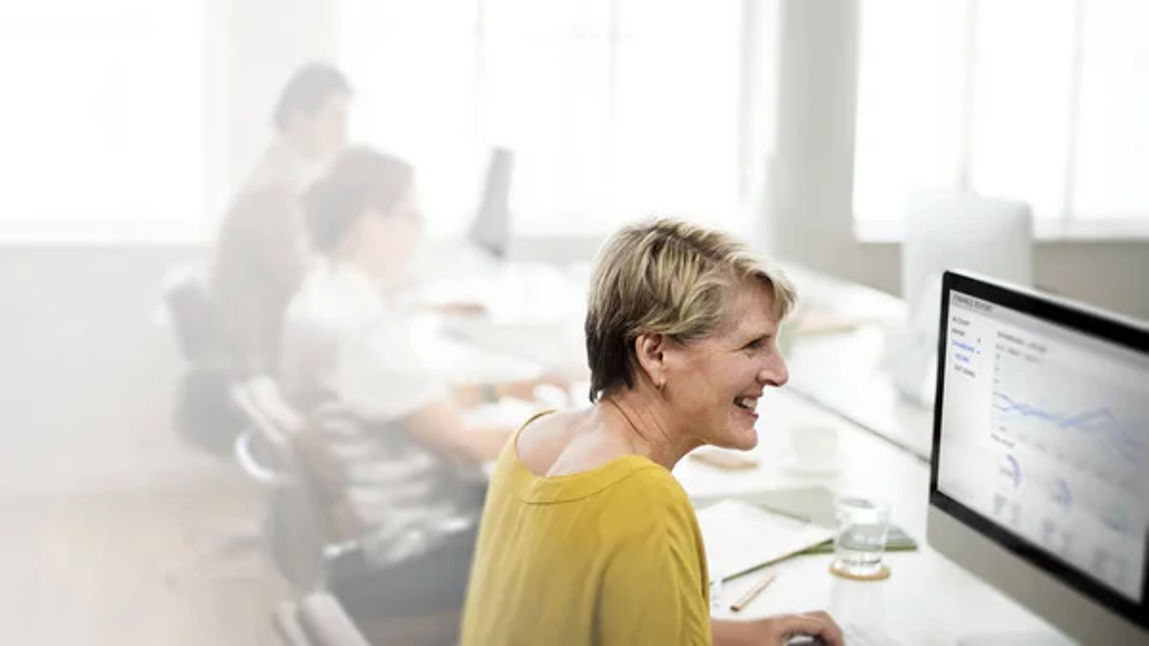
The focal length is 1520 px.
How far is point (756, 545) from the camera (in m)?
2.254
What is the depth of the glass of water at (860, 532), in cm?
212.9
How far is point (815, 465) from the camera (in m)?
2.691
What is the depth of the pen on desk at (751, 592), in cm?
200.9
